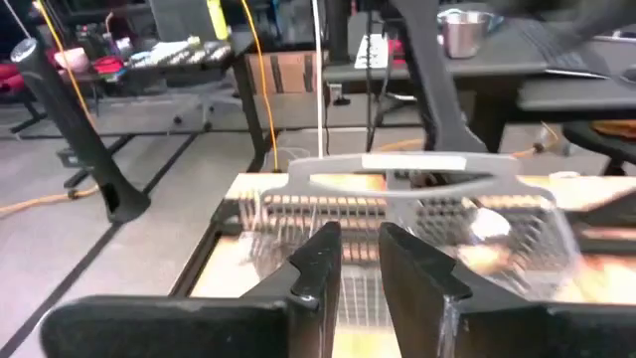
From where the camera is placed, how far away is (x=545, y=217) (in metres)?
0.337

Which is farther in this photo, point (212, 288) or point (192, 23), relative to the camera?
point (192, 23)

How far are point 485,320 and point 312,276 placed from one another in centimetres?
3.4

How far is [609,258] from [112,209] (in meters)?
2.232

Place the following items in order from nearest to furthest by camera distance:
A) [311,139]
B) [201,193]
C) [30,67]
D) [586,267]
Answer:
1. [586,267]
2. [30,67]
3. [201,193]
4. [311,139]

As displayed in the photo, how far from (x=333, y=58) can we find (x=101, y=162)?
1643 millimetres

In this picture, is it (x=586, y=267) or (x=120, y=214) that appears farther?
(x=120, y=214)

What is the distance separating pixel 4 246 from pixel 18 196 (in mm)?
553

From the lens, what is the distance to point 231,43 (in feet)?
6.026

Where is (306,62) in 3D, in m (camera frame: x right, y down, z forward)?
(-0.129, -1.071, 2.869)

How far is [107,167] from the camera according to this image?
5.962ft

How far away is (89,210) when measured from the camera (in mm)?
2075

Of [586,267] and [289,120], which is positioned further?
[289,120]

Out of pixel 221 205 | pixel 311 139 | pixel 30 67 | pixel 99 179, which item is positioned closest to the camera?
pixel 221 205

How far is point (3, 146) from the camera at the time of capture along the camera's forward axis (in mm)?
2976

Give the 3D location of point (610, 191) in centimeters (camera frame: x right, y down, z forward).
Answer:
(48.3, 1.5, 53.1)

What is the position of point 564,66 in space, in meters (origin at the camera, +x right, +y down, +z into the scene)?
(0.558, -0.265, 0.728)

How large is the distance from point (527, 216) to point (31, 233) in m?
2.589

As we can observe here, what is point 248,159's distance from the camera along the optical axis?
2.348 metres

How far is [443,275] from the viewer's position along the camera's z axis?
0.219 ft

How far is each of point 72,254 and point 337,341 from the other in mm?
1991

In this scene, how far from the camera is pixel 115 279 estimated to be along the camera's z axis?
1.599m

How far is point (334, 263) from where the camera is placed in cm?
8.0
